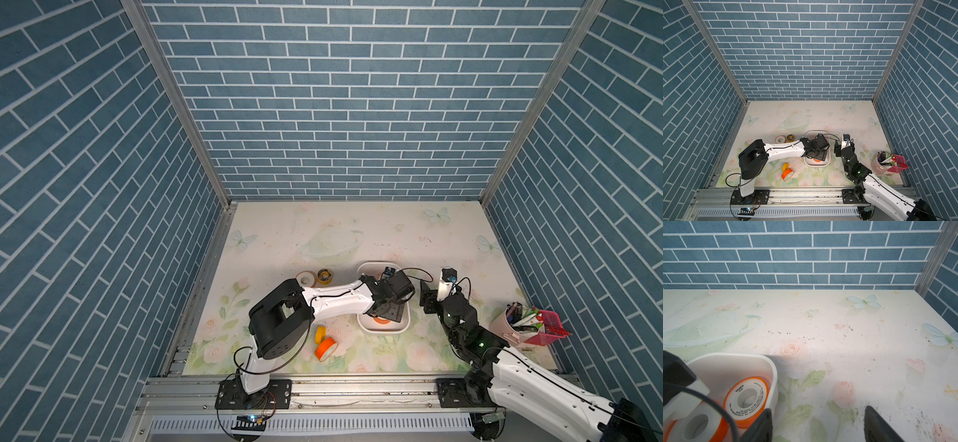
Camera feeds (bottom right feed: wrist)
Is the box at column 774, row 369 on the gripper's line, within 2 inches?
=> Nope
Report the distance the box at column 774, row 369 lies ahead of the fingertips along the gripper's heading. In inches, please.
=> 4.1
